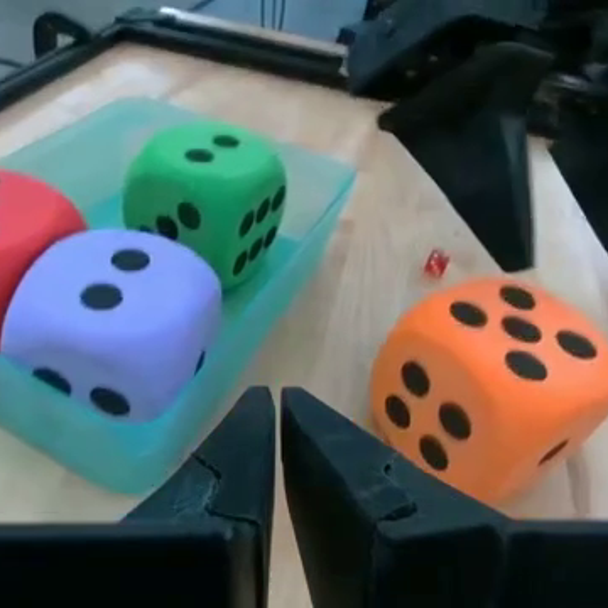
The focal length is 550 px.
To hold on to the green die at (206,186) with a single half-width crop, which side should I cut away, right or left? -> right
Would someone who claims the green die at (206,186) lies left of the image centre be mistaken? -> no
